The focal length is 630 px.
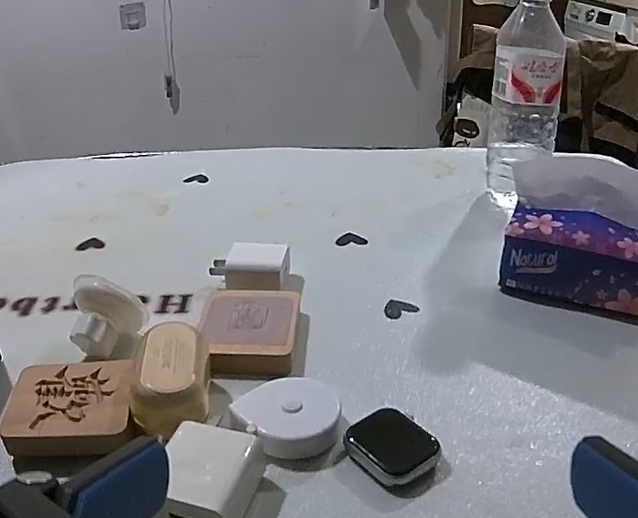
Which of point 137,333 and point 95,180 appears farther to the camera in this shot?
point 95,180

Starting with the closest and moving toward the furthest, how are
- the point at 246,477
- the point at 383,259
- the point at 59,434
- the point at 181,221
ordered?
1. the point at 246,477
2. the point at 59,434
3. the point at 383,259
4. the point at 181,221

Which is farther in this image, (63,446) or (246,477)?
(63,446)

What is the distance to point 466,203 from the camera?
59.4 cm

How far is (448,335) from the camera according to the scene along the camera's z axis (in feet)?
1.304

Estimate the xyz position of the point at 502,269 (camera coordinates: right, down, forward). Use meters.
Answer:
(0.130, 0.007, 0.434)

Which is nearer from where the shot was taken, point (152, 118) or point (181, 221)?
point (181, 221)

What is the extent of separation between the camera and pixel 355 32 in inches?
47.58

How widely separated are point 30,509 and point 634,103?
130.3 centimetres

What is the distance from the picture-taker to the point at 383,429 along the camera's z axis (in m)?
0.304

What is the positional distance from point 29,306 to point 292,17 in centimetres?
93.0

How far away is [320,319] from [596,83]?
3.262 ft

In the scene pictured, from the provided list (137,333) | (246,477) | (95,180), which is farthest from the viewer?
(95,180)

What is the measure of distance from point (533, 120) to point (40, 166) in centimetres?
57.1

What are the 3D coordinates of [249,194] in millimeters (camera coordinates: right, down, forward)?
(-68, -63, 615)

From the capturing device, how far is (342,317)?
42.0cm

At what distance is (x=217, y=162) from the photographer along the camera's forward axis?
2.309 ft

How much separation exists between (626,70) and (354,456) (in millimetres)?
1128

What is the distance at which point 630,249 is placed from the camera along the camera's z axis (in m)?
0.389

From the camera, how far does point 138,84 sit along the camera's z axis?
4.101 feet

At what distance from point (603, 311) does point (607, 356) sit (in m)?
0.058

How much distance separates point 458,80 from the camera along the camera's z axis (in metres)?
1.207

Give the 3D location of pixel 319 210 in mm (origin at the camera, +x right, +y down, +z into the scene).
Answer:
(1, -45, 580)
